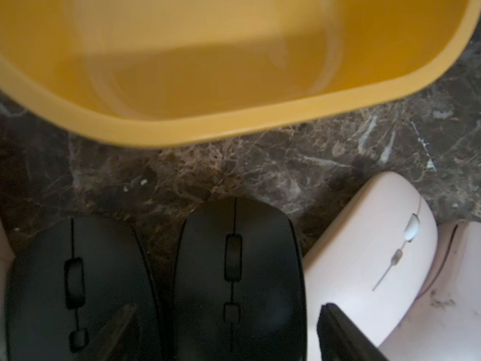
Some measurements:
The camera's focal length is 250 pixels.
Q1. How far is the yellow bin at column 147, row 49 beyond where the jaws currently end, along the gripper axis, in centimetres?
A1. Around 7.5 cm.

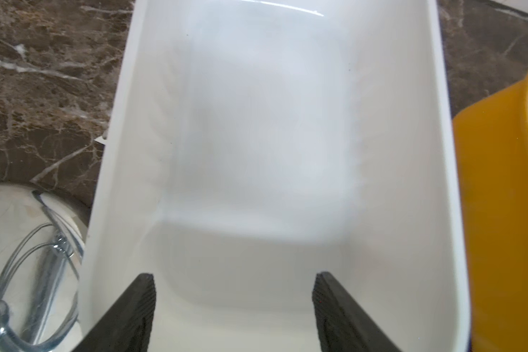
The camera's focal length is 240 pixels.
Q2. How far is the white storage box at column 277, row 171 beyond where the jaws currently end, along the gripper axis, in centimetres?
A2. Around 8.8 cm.

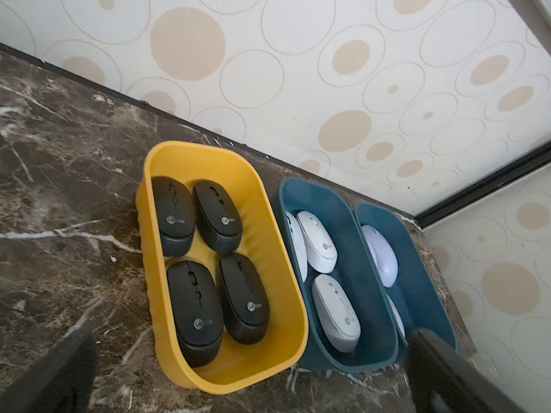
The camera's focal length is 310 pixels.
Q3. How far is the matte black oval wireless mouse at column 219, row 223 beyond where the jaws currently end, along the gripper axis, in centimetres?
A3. Around 25.5 cm.

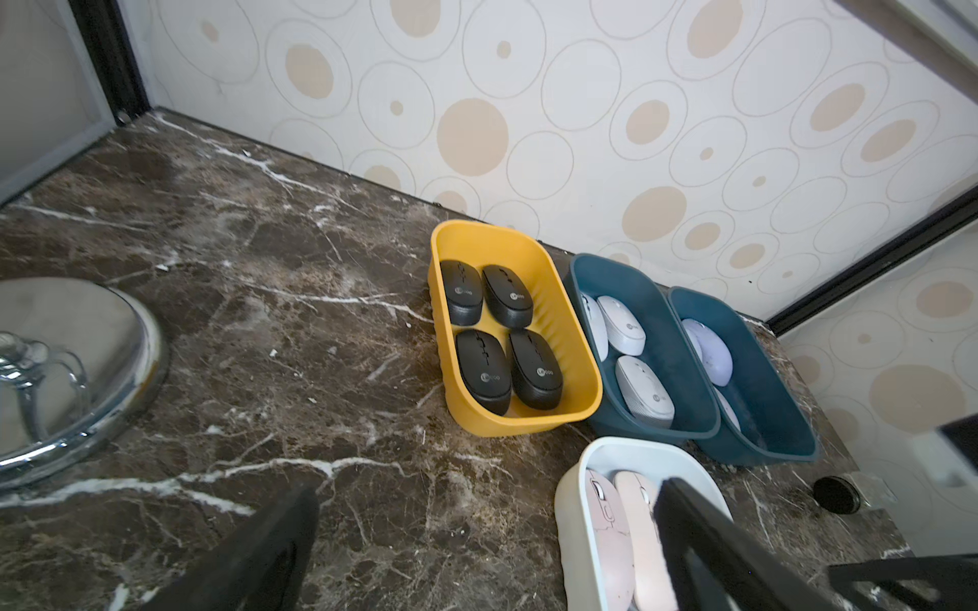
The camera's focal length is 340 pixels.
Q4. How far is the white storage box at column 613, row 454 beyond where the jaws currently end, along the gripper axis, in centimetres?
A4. Around 17.7 cm.

